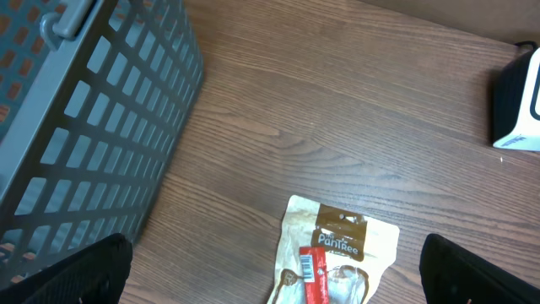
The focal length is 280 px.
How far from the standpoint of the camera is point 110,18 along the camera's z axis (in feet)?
0.598

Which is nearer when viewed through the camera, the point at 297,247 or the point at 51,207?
the point at 51,207

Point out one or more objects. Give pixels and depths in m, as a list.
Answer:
- grey basket [85,119]: 0.200 m

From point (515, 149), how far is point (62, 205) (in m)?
0.543

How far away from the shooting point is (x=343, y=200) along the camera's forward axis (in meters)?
0.393

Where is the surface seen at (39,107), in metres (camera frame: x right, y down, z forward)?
(-0.129, -0.025, 0.150)

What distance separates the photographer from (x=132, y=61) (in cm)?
23.5

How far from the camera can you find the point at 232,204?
0.403m

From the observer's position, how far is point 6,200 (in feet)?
0.482

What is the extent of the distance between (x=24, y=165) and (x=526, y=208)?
1.777ft

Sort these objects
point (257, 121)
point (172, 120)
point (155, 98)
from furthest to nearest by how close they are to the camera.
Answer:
point (257, 121), point (172, 120), point (155, 98)

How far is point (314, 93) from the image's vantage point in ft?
1.398

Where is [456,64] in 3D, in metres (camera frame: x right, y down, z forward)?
(0.285, -0.136, 0.418)

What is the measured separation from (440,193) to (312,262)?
0.677 feet

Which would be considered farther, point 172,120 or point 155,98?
point 172,120

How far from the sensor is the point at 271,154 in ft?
1.356

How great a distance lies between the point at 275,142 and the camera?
0.416m

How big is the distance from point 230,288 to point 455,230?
322 mm
